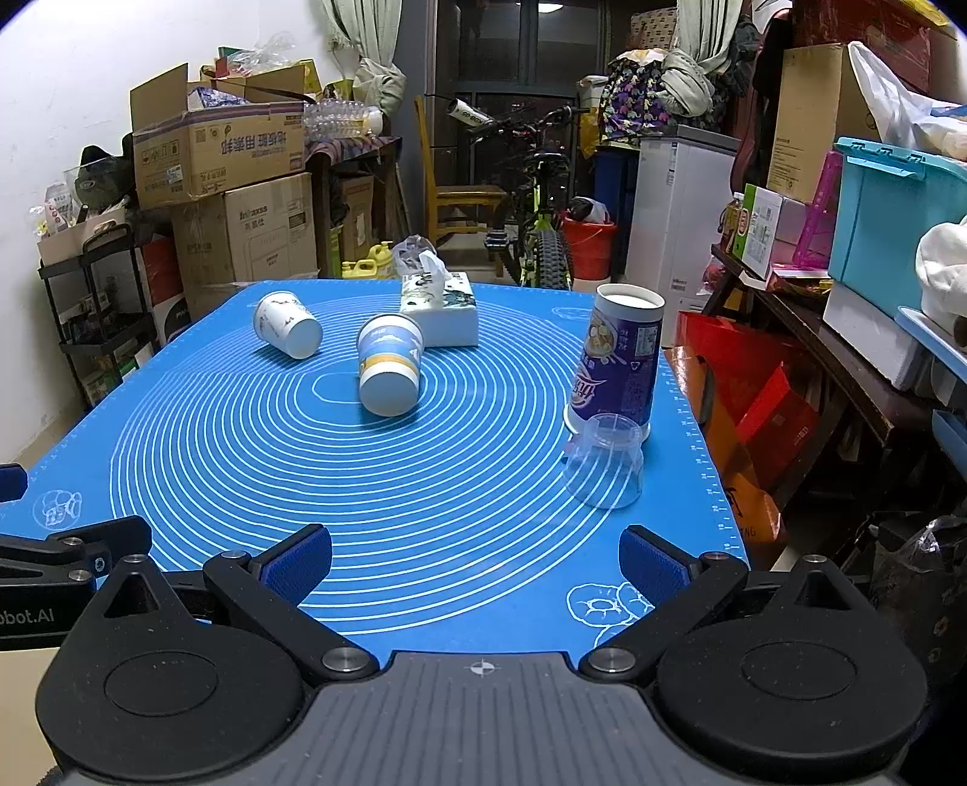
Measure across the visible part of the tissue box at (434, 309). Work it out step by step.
True size ≈ 8.5 cm
Endpoints: (400, 310), (477, 309)
Size in the image = √((477 − 400)² + (310 − 309)²) = 77 px
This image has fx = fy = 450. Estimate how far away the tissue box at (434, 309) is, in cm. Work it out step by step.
Distance from the camera = focal length × true size / size in the image = 450 × 8.5 / 77 = 49.7 cm
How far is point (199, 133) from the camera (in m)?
0.721
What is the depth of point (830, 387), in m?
0.740
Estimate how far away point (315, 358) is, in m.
0.489
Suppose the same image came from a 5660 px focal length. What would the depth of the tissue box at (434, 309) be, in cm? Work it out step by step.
Distance from the camera = focal length × true size / size in the image = 5660 × 8.5 / 77 = 624.8 cm
